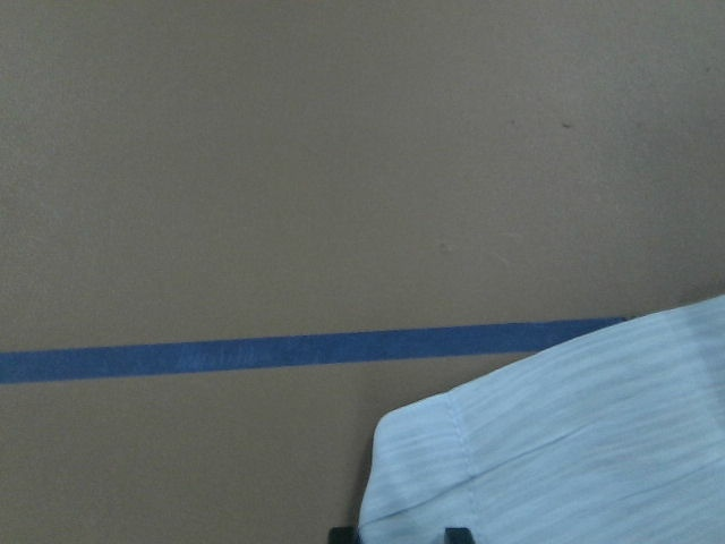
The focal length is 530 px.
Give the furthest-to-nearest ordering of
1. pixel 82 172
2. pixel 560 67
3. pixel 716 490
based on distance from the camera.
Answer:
pixel 560 67
pixel 82 172
pixel 716 490

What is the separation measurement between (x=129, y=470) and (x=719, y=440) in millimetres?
182

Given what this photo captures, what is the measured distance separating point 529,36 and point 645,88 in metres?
0.050

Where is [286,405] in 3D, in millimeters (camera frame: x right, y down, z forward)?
(-24, 41, 166)

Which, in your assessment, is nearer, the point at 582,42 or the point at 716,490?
the point at 716,490

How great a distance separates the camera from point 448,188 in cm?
19.0

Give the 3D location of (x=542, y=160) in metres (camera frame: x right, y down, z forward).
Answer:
(0.067, -0.043, 0.196)

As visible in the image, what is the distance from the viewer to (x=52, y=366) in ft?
0.544

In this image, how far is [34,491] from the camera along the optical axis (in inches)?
6.10

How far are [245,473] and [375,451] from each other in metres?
0.040

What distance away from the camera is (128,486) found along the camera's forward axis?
157 millimetres

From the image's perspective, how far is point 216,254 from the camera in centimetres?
17.9

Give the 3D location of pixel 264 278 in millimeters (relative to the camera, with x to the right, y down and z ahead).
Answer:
(-33, 1, 177)

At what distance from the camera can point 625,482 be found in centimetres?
16.1

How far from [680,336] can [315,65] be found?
0.163 m

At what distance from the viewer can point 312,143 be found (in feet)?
0.634

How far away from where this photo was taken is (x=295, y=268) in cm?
17.9

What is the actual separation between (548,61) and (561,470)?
0.153m

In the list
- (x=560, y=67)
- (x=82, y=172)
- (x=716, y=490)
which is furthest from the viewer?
(x=560, y=67)

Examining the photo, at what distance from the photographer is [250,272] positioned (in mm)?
178

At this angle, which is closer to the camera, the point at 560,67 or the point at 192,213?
the point at 192,213

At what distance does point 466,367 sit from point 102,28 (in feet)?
0.615

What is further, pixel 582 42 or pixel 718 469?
pixel 582 42
